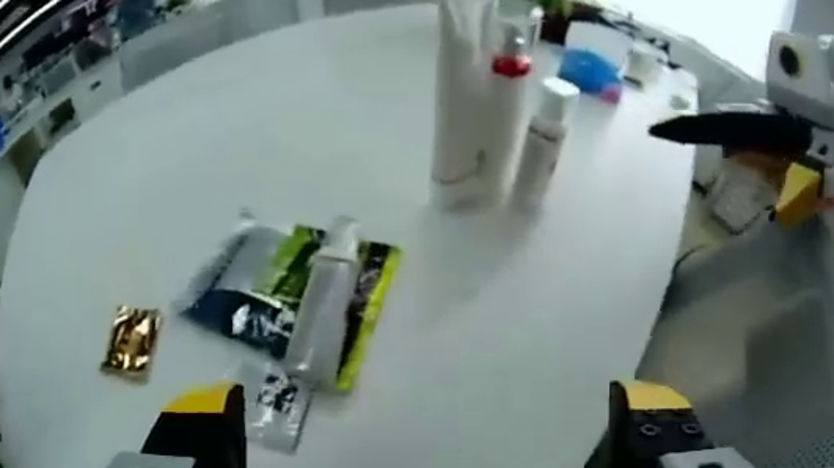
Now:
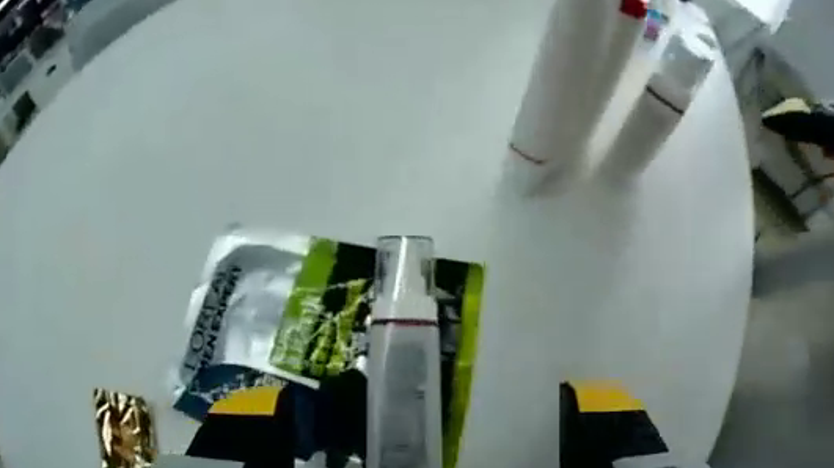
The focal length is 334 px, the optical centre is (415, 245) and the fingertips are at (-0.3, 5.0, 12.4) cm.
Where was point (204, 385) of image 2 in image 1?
[207, 301]
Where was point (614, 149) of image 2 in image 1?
[517, 178]
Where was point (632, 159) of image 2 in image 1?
[528, 183]
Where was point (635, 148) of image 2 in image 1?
[528, 174]
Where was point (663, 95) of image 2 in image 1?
[538, 129]
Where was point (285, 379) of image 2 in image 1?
[258, 300]
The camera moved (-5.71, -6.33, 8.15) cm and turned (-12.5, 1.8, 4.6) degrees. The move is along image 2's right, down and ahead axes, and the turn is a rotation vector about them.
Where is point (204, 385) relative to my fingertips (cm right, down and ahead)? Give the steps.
Same point in image 1: (207, 301)
Lens distortion: too large to triangulate
Depth ≈ 13.7 cm
Right of the camera ≈ -11.0 cm
Down from the camera ≈ 7.3 cm
Offset = (right, down, depth) − fingertips = (-11.0, 7.3, 13.7) − (-0.3, 5.0, 12.4) = (-10.7, 2.3, 1.3) cm
Would closing now pinch that exact spot? no
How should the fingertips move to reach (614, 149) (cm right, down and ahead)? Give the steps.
Same point in image 1: (517, 178)
Lens distortion: too large to triangulate
Depth ≈ 18.4 cm
Right of the camera ≈ 13.0 cm
Down from the camera ≈ -6.2 cm
Offset = (right, down, depth) − fingertips = (13.0, -6.2, 18.4) − (-0.3, 5.0, 12.4) = (13.3, -11.2, 6.0) cm
Would closing now pinch that exact spot? no
